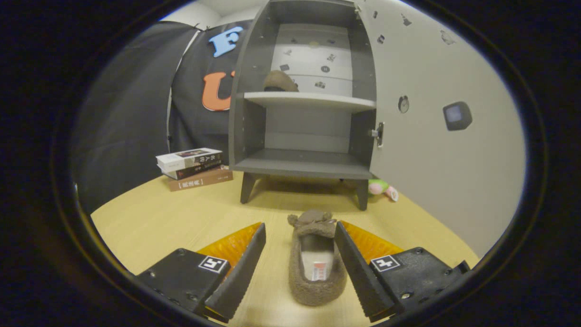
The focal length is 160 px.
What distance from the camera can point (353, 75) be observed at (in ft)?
1.70

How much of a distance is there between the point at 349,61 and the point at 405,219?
73.1 cm

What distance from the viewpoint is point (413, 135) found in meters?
0.19

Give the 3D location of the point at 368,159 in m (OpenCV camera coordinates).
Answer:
(0.210, -0.013, 0.384)

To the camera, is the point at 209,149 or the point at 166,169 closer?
the point at 166,169

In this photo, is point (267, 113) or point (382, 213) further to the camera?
point (267, 113)

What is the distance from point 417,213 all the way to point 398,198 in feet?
0.39

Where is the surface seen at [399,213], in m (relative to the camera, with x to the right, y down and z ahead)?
(0.318, 0.166, 0.353)

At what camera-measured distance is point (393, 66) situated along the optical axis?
0.665ft

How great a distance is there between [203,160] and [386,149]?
0.58m

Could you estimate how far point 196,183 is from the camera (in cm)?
49.3

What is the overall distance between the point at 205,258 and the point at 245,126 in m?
0.39

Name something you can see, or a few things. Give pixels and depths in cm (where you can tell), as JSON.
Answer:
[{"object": "slipper", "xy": [316, 264]}, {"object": "books", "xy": [194, 169], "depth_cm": 50.1}, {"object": "cabinet", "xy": [303, 105]}]

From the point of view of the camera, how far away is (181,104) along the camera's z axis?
0.76 m

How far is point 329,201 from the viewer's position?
450 millimetres

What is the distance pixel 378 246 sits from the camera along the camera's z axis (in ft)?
0.28

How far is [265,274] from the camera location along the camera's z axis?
17.1 centimetres
